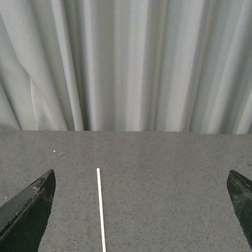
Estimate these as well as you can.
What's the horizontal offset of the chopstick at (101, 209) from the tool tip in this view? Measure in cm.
Left by 4.6 cm

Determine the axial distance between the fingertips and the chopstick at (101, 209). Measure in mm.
Approximately 204 mm

